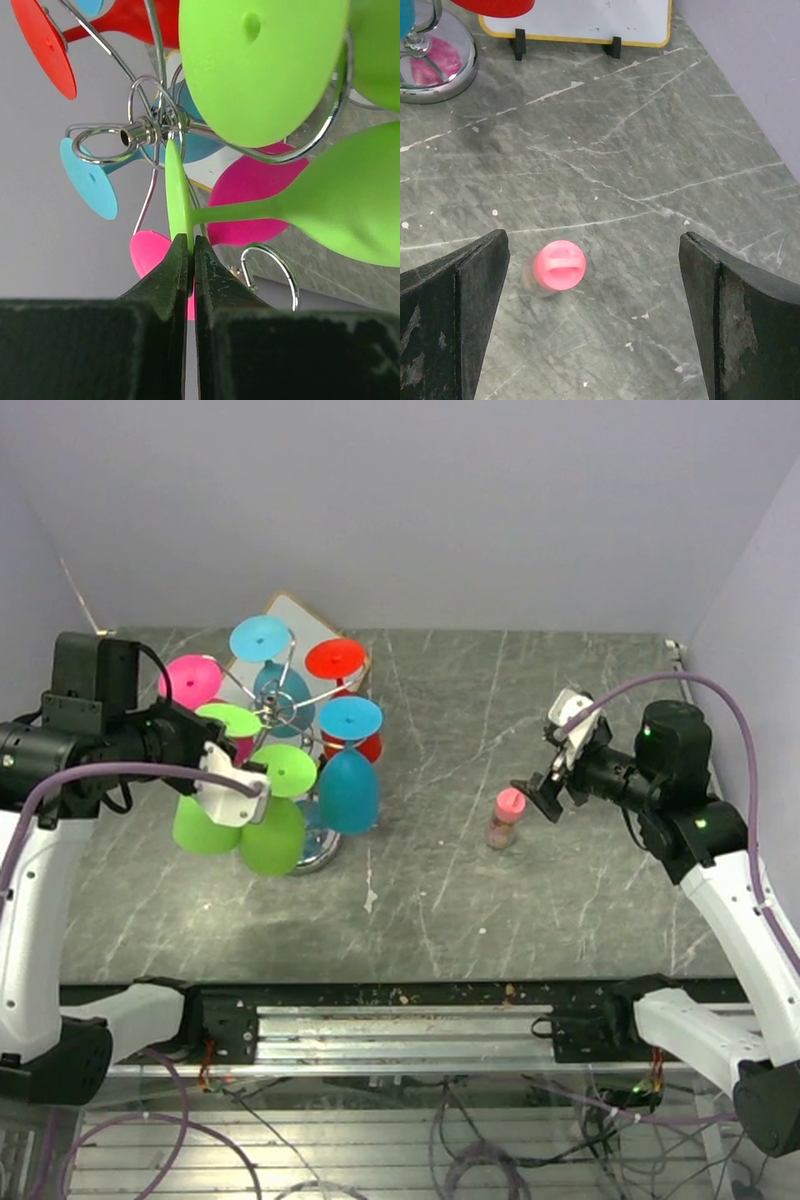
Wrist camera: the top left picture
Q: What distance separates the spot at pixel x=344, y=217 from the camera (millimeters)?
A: 150 mm
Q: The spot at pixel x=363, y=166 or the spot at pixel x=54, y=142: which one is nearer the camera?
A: the spot at pixel x=363, y=166
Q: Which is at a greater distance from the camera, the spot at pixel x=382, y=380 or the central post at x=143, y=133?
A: the central post at x=143, y=133
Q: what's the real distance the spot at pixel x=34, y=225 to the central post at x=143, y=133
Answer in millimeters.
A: 479 mm
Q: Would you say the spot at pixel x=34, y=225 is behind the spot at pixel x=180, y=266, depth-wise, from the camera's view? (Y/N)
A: Y
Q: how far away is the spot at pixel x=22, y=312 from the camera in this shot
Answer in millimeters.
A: 33 mm
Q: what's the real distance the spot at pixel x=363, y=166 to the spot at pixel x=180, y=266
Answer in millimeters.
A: 98 mm
